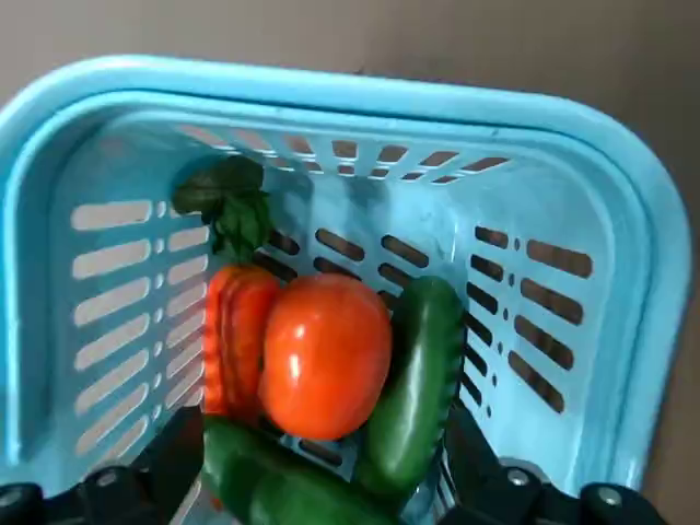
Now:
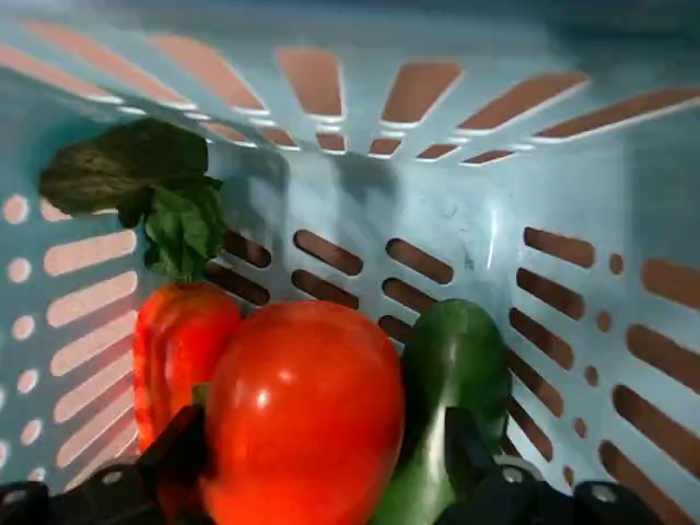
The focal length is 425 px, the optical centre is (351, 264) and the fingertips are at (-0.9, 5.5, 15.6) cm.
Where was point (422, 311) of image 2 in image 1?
[405, 286]
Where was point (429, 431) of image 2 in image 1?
[410, 364]
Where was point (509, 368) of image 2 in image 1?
[465, 323]
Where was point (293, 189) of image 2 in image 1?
[316, 200]
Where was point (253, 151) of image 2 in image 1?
[290, 173]
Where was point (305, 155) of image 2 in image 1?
[326, 177]
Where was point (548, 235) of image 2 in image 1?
[487, 230]
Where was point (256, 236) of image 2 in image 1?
[288, 233]
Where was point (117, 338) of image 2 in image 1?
[197, 299]
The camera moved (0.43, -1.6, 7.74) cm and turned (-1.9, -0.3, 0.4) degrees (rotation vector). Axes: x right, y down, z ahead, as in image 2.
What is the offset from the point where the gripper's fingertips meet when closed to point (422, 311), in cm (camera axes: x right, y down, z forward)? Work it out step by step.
Match in image 1: (405, 286)
Lens distortion: small
Without the rotation = (405, 286) rotated by (1.9, 0.3, -0.4) degrees = (407, 272)
Parallax in y = 272 − 311 = -39 px
Pixels from centre = 272 − 264 = 8 px
Depth = (focal length × move down − pixels from centre × move ahead) / parallax = (425 × (-1.6) − 8 × 7.74) / (-39) = (-680 − 61.92) / (-39) = -741.92 / (-39) = 19.0 cm
Right of the camera = (x − centre x) × depth / focal length = (422 − 351) × 19.0 / 425 = 3.2 cm
Down from the camera = (y − centre y) × depth / focal length = (311 − 264) × 19.0 / 425 = 2.1 cm
From the fingertips = (right, down, depth) − fingertips = (3.2, 2.1, 19.0) − (-0.9, 5.5, 15.6) = (4.1, -3.4, 3.4) cm
Between the fingers? no
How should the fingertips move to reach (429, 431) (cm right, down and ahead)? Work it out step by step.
Match in image 1: (410, 364)
Lens distortion: small
Without the rotation = (410, 364) rotated by (1.9, 0.3, -0.4) degrees = (412, 349)
Parallax in y = 349 − 431 = -82 px
Pixels from centre = 349 − 264 = 85 px
Depth = (focal length × move down − pixels from centre × move ahead) / parallax = (425 × (-1.6) − 85 × 7.74) / (-82) = (-680 − 657.9) / (-82) = -1337.9 / (-82) = 16.3 cm
Right of the camera = (x − centre x) × depth / focal length = (429 − 351) × 16.3 / 425 = 3.0 cm
Down from the camera = (y − centre y) × depth / focal length = (431 − 264) × 16.3 / 425 = 6.4 cm
From the fingertips = (right, down, depth) − fingertips = (3.0, 6.4, 16.3) − (-0.9, 5.5, 15.6) = (3.9, 0.9, 0.7) cm
Between the fingers? maybe
